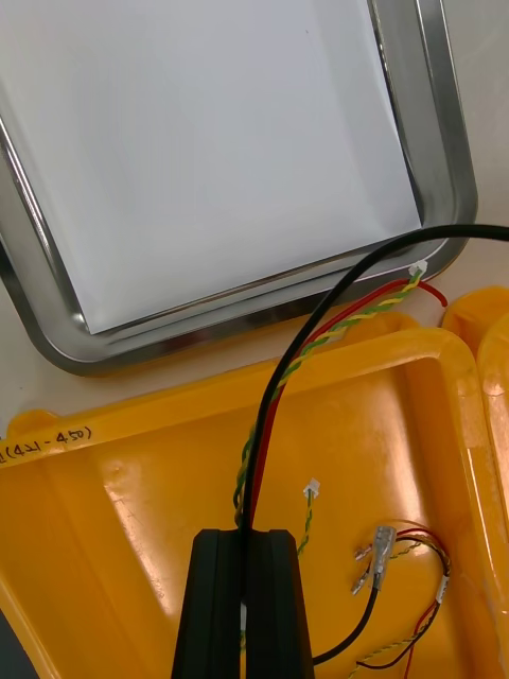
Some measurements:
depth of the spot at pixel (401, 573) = 30.7 centimeters
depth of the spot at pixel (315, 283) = 23.5 centimeters
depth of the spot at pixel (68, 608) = 29.2 centimeters
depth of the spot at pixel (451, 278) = 24.8 centimeters
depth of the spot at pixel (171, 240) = 25.2 centimeters
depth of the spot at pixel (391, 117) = 22.4 centimeters
